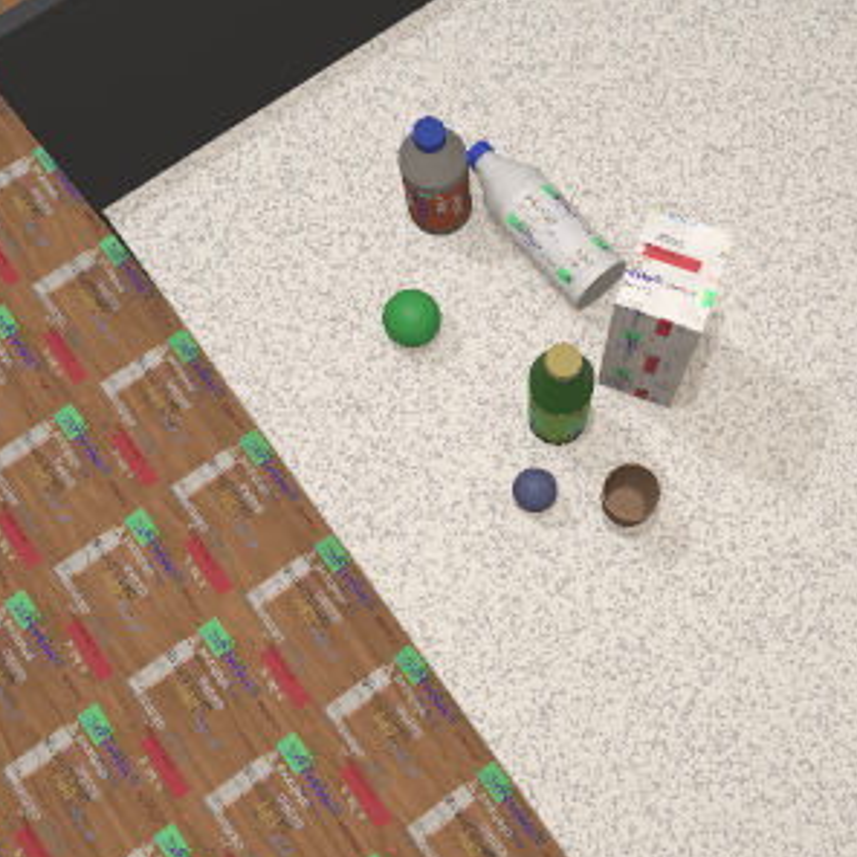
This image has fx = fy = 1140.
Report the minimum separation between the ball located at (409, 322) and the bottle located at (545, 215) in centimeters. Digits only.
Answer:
9.9
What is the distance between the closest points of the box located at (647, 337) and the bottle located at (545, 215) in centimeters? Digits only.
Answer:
2.1
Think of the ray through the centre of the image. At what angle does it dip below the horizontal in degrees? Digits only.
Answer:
74
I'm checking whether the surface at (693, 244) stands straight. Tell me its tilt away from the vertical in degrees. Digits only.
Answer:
90
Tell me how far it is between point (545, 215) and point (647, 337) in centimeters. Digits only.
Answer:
20.4
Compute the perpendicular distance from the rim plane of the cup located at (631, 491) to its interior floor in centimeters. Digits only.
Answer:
6.6
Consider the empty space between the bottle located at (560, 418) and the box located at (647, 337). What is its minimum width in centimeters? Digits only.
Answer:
2.2
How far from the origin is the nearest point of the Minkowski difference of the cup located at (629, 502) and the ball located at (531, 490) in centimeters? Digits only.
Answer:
4.1
